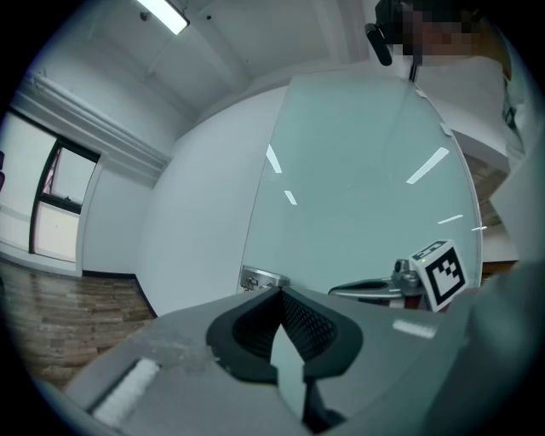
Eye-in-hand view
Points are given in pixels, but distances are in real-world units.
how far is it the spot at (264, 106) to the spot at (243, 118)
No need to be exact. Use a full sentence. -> The spot at (264, 106) and the spot at (243, 118) are 19 centimetres apart.
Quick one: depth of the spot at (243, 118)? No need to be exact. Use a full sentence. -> From where the picture was taken, the spot at (243, 118) is about 85 centimetres away.
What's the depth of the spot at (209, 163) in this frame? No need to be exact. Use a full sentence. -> The camera is separated from the spot at (209, 163) by 87 centimetres.
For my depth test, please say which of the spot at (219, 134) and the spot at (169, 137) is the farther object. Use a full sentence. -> Comparing the spot at (219, 134) with the spot at (169, 137), the object at greater depth is the spot at (169, 137).
